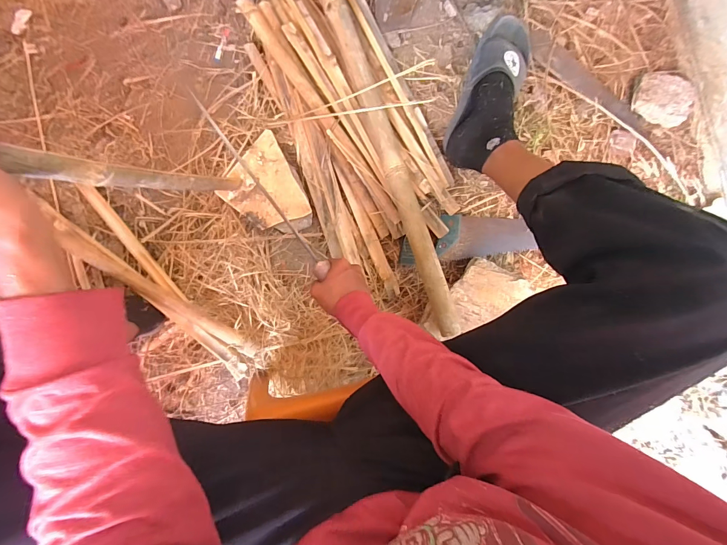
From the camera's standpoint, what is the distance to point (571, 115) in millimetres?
693

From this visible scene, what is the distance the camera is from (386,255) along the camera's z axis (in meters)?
0.69

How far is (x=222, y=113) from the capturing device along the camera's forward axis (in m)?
0.65

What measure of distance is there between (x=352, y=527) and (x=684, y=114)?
91.9cm

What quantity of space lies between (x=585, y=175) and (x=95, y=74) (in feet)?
2.76

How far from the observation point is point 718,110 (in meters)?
0.66

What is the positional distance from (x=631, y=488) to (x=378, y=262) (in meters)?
0.51

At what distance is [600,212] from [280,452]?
1.507 feet

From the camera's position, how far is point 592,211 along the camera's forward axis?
0.40 metres

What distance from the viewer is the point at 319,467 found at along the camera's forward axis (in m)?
0.37

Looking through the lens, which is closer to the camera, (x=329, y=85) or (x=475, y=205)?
(x=329, y=85)

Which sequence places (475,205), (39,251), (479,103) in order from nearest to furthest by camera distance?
(39,251) < (479,103) < (475,205)

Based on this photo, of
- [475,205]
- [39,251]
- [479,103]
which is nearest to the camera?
[39,251]

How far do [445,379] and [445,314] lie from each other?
0.26m

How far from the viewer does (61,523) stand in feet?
0.71

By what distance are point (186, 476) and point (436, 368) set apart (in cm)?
24.5

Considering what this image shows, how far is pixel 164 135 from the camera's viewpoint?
65.5 centimetres

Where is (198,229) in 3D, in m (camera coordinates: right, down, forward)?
(-0.317, -0.083, 0.655)

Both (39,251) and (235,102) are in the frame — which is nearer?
(39,251)

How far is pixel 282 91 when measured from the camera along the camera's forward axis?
0.63 m

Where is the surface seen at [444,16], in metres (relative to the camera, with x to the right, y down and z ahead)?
(0.162, -0.515, 0.687)

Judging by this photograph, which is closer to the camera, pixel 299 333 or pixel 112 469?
pixel 112 469

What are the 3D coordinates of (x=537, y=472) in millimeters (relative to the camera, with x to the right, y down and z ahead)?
(130, 149, 255)
